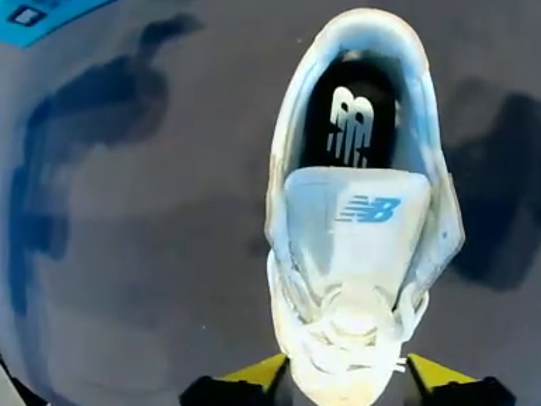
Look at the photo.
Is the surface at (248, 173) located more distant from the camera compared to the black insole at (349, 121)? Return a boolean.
true
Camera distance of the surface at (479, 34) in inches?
~7.6 inches
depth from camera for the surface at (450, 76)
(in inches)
~8.0 inches
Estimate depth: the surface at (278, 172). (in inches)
~5.8 inches
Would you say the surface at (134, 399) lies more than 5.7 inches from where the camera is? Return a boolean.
true
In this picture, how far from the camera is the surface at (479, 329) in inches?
~8.3 inches
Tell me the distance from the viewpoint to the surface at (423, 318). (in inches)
~8.8 inches
